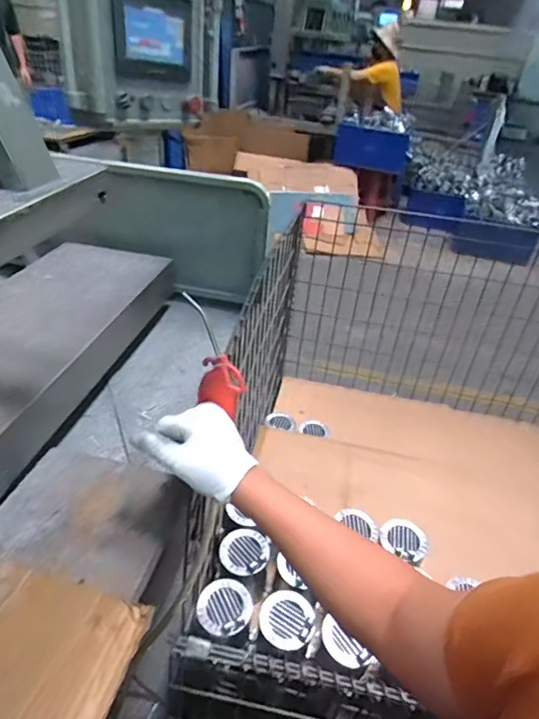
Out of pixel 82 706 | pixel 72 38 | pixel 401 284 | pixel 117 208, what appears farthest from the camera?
pixel 401 284

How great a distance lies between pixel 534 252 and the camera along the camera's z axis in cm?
120.0

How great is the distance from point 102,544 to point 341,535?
26.3 cm

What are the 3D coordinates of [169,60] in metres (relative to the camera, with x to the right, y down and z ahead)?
(-0.200, -0.603, 0.935)

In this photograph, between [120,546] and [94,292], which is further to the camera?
[94,292]

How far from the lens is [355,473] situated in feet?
3.705

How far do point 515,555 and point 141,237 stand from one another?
111.7 cm

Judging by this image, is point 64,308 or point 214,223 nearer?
point 64,308

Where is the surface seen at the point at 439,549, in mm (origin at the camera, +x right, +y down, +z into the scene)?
(413, 462, 1128)

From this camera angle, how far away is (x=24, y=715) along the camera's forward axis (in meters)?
0.384

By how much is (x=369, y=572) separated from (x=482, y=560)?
839 millimetres

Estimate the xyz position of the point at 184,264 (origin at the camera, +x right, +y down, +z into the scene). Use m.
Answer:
(-0.187, -0.209, 1.026)

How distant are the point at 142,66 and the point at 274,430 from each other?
85.1 centimetres

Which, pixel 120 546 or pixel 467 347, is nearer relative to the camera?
pixel 120 546

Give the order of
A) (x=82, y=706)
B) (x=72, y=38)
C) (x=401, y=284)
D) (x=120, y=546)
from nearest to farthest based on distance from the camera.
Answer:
(x=82, y=706), (x=120, y=546), (x=72, y=38), (x=401, y=284)

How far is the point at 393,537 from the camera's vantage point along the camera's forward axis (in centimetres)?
85.6

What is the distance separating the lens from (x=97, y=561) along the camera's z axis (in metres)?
0.497

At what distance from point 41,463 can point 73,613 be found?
0.217 metres

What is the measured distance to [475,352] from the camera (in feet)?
4.847

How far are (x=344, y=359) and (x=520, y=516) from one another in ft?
2.224

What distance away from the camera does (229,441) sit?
1.671 feet

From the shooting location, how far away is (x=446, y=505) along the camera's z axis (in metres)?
1.133

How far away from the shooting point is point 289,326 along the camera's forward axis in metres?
1.509
